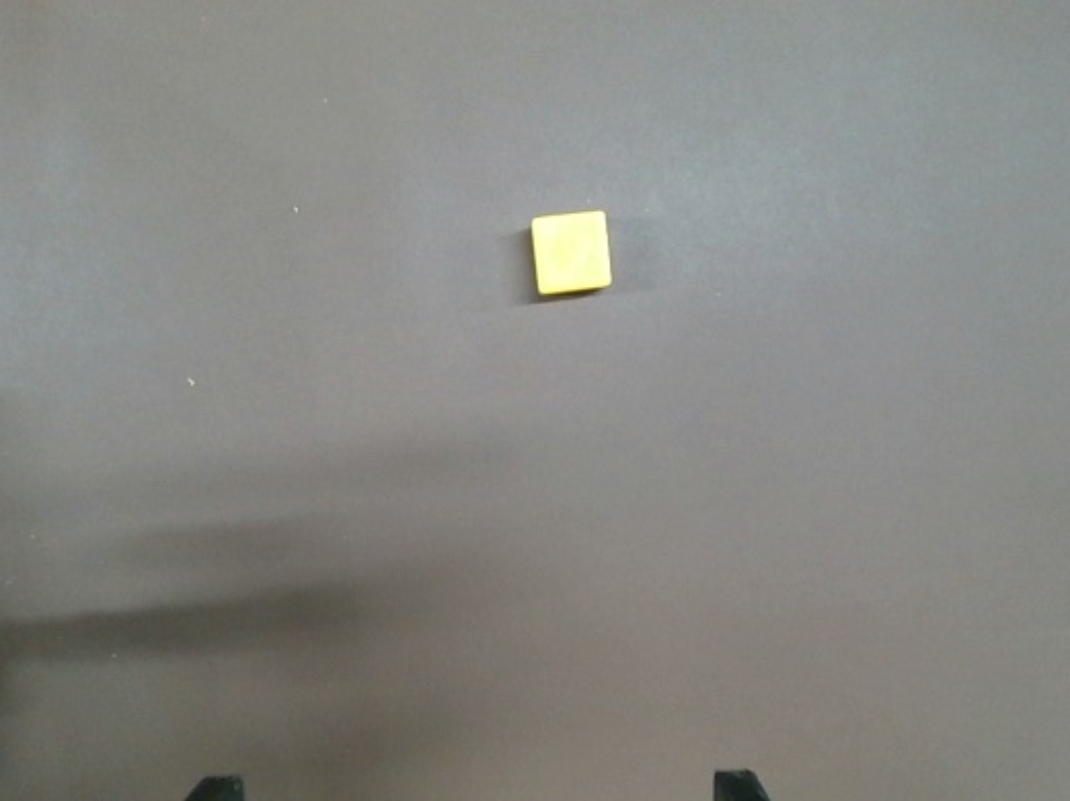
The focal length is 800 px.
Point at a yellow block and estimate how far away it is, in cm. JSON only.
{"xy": [571, 245], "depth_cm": 53.3}
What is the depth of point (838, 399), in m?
0.596
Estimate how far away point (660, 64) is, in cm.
54.9
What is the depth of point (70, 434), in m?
0.610
